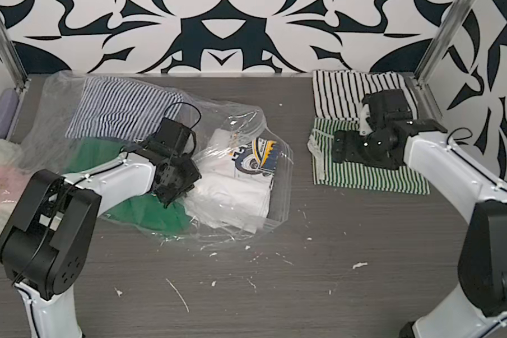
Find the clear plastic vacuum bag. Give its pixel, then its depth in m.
(245, 187), 0.977 m
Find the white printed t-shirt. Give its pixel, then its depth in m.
(235, 186), 0.982 m
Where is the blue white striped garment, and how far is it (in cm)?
(106, 107), 105.7 cm
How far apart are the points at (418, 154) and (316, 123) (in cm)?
46.5
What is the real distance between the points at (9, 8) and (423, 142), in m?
1.001
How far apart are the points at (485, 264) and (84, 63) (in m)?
1.054
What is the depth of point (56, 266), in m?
0.486
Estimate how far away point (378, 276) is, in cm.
87.6
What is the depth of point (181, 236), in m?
0.888
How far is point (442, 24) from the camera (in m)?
1.138
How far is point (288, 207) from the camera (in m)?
0.959
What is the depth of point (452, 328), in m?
0.578
